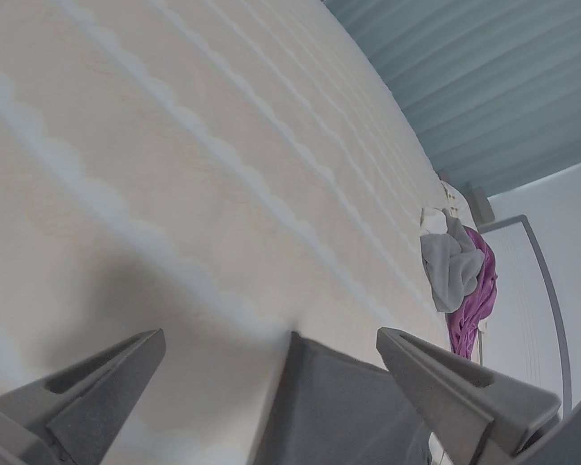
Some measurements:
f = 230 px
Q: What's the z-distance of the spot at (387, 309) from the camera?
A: 9.8 inches
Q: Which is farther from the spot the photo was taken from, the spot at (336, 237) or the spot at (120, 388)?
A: The spot at (336, 237)
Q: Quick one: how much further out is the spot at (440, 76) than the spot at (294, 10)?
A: 26.9 inches
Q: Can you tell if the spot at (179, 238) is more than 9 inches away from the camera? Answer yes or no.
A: No
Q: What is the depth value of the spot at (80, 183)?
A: 3.1 inches
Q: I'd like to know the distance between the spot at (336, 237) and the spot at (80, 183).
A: 7.4 inches
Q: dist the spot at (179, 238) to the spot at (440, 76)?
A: 63.4 inches
